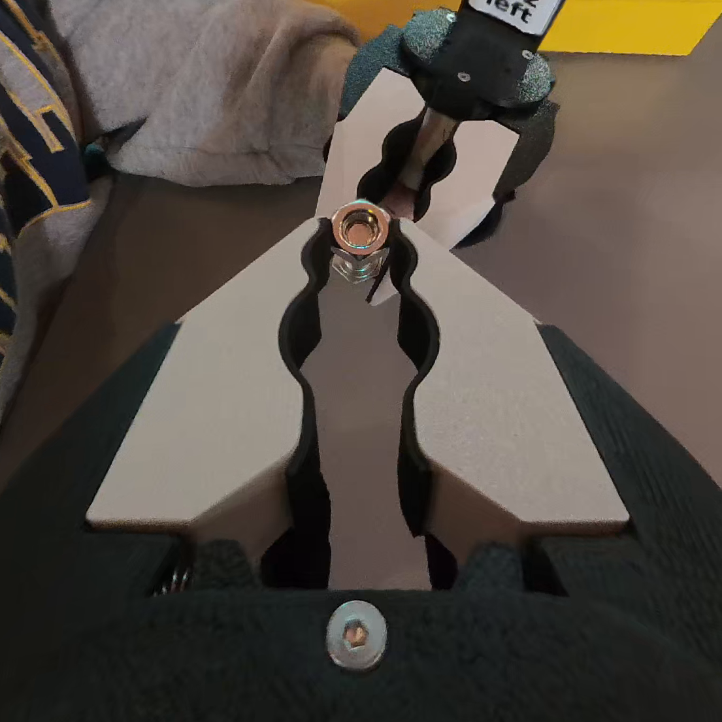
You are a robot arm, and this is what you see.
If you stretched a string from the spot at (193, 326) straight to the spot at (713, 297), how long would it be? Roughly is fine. ~31 centimeters.
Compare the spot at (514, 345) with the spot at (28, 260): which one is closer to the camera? The spot at (514, 345).
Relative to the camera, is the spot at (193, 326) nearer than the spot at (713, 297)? Yep.
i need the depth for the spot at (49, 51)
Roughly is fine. ~30 centimeters.
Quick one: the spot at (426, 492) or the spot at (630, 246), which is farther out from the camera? The spot at (630, 246).
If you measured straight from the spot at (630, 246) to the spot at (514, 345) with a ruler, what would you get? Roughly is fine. ~27 centimeters.
